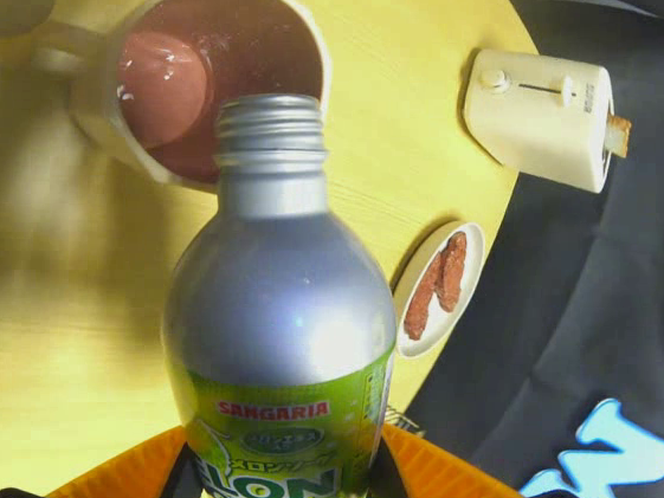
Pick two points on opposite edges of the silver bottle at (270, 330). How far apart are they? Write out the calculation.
Real size: about 5.7 cm
Opposite edges: (165, 330), (397, 330)
Apparent size = 397 - 165 = 232 px
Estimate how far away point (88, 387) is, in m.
0.28
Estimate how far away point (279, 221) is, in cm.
8.8
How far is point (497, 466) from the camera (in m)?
0.58
